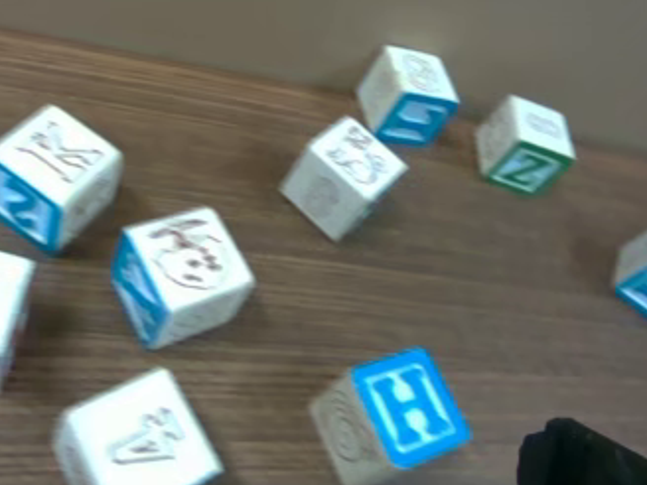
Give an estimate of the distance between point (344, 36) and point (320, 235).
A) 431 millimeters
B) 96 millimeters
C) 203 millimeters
B
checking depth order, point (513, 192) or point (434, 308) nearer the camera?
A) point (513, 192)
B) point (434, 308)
B
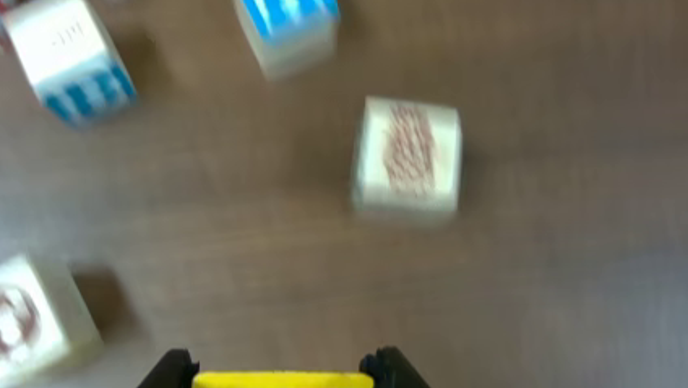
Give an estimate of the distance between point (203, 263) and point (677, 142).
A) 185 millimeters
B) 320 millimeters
A
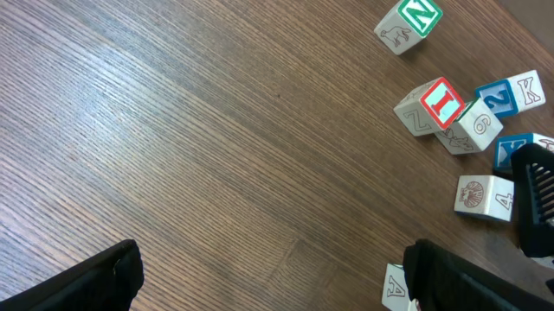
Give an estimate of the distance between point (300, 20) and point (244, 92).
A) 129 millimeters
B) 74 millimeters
B
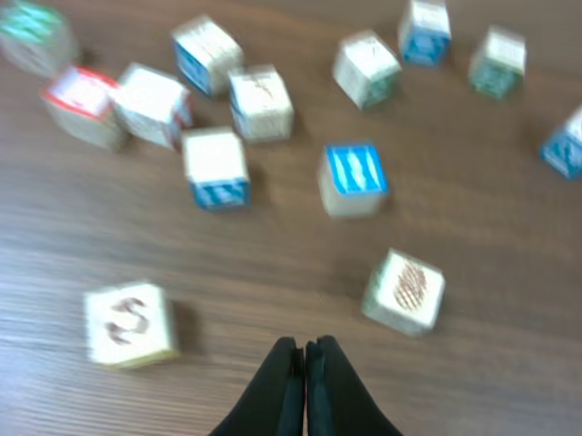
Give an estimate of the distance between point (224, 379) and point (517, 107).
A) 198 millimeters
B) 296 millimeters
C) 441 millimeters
B
